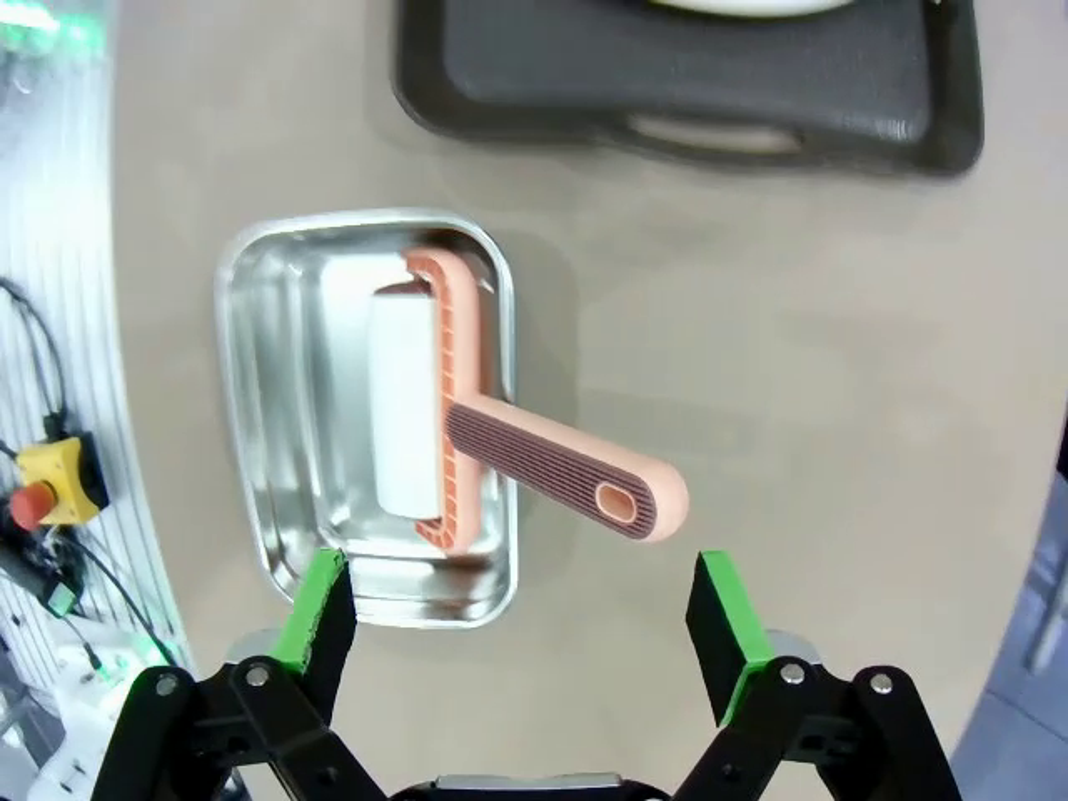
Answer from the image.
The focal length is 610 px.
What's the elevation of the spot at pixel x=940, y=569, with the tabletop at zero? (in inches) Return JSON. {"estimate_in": 0.0}
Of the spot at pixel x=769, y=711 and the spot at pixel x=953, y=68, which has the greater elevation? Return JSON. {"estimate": "spot at pixel x=769, y=711"}
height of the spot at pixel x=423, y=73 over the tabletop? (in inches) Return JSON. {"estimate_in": 0.7}
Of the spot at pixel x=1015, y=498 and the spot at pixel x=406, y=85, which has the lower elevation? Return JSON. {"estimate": "spot at pixel x=1015, y=498"}
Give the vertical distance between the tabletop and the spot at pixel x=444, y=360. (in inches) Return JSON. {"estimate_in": 1.9}
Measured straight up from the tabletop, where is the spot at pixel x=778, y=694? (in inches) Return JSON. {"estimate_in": 8.5}
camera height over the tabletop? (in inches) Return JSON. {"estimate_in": 11.4}
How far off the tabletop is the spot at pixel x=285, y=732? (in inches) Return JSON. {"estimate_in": 9.1}
